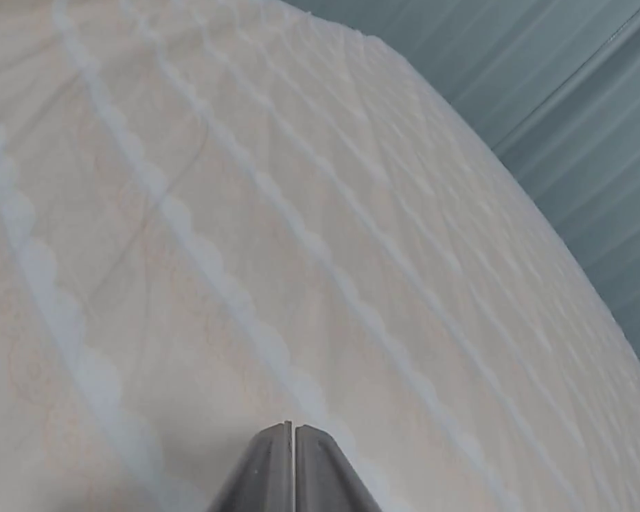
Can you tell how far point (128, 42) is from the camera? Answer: The depth is 240 millimetres.
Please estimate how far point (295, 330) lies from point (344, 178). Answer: Looks like 165 millimetres.
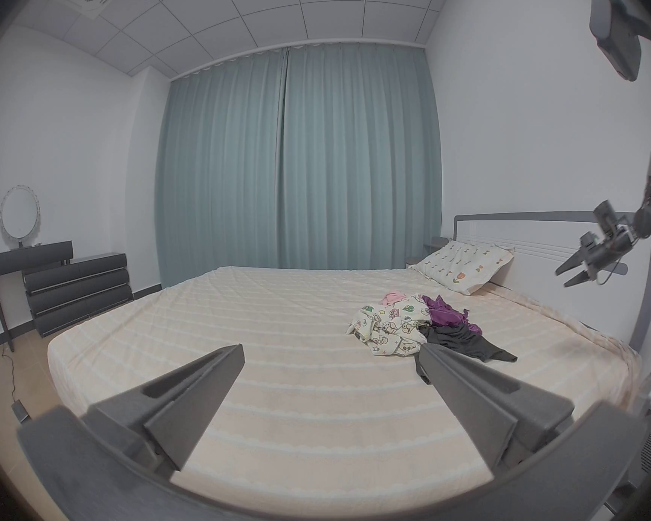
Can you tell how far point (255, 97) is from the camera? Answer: The depth is 1647 millimetres.
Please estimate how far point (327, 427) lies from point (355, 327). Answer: Looks like 335 millimetres.
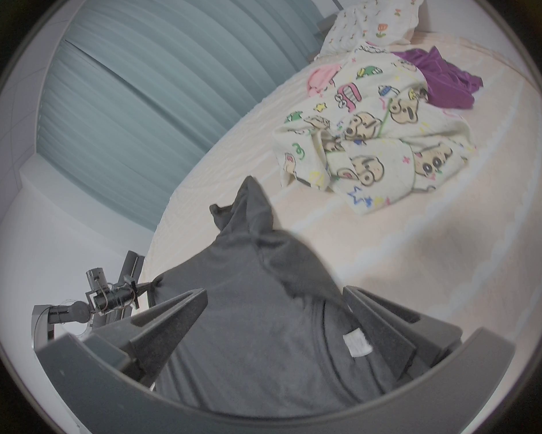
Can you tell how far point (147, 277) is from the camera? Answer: The depth is 613 millimetres.
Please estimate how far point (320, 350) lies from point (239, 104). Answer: Looks like 1497 millimetres.
